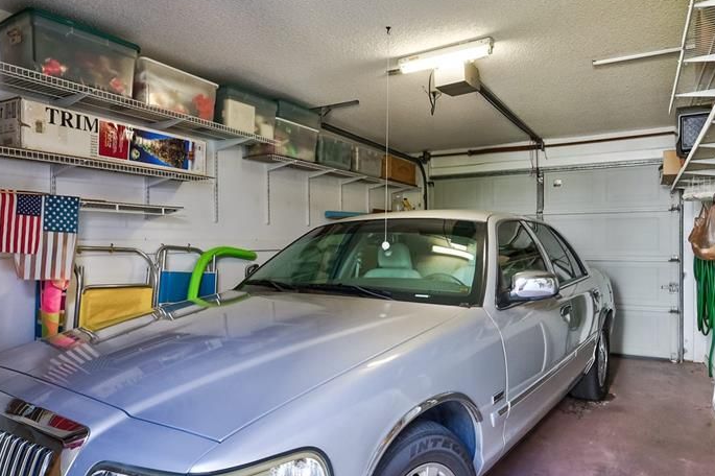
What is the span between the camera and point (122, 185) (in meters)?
3.37

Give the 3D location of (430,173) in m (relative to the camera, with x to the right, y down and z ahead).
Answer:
(1.13, -0.98, 7.13)

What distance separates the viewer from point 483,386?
1.85 metres

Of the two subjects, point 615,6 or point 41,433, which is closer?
point 41,433

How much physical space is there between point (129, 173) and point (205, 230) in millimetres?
834

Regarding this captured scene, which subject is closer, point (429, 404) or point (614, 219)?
point (429, 404)

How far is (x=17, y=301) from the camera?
2.80 meters

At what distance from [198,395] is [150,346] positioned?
477mm

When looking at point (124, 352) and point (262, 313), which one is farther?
point (262, 313)

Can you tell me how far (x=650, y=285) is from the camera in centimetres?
557

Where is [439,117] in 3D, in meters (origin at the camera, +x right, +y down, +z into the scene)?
(0.89, -1.29, 4.98)

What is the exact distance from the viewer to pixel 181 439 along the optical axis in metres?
1.05

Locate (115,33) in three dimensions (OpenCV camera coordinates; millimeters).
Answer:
(-1532, -1287, 2947)

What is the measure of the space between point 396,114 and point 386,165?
0.90 metres

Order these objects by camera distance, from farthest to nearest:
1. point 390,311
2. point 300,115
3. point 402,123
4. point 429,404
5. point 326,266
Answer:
point 402,123
point 300,115
point 326,266
point 390,311
point 429,404

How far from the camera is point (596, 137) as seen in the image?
581cm

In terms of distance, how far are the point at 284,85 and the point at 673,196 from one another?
4716 millimetres

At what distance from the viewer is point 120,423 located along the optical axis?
3.65ft

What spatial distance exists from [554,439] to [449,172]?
4.49 m

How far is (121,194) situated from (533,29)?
3.00m

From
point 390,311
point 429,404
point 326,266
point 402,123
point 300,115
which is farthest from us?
point 402,123

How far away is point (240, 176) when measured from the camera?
437 centimetres

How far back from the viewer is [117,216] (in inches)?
132
